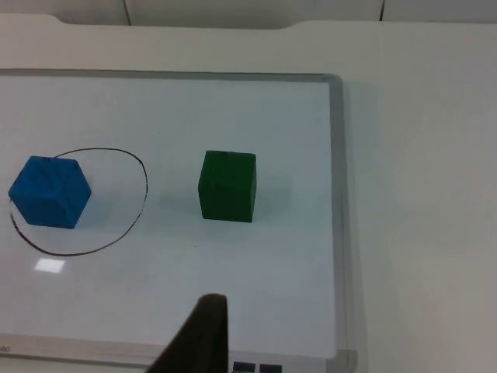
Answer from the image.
The width of the green cube at pixel column 227, row 186 is 5.4 centimeters.
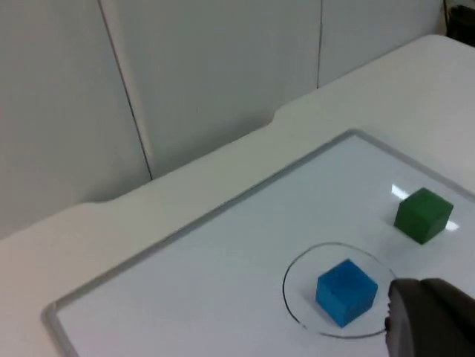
The width of the blue cube at pixel column 346, row 292 is 6.6 centimeters.
